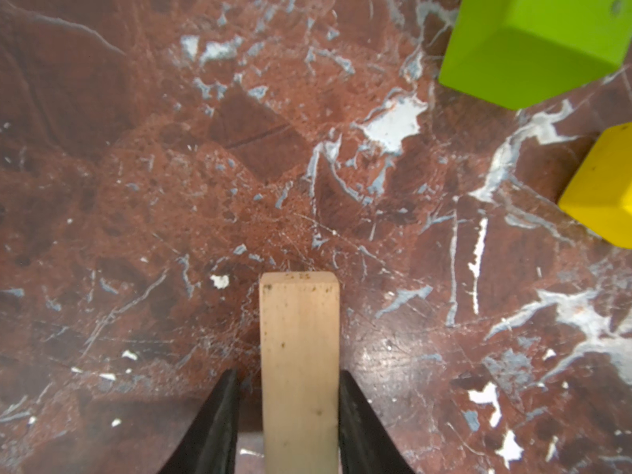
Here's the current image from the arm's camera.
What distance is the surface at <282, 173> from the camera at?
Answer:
3.6 inches
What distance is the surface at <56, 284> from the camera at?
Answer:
3.4 inches
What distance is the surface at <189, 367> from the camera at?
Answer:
3.7 inches
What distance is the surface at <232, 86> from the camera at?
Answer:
3.4 inches
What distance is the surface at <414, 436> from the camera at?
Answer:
4.2 inches
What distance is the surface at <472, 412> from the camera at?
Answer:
4.3 inches
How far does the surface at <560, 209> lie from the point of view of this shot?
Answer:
4.0 inches
